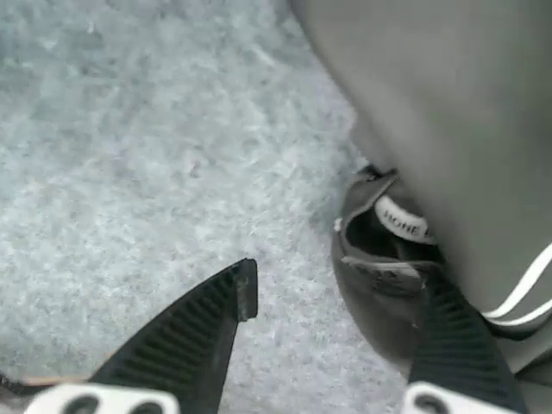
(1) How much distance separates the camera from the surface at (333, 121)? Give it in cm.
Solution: ~13.7 cm
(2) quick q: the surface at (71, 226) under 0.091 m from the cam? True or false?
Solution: false
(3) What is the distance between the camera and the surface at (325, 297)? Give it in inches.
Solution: ~6.7 in
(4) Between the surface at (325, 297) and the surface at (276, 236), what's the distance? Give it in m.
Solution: ~0.037 m
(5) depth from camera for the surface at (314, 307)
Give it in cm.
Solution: ~17.3 cm
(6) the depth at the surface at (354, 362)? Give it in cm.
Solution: ~18.7 cm
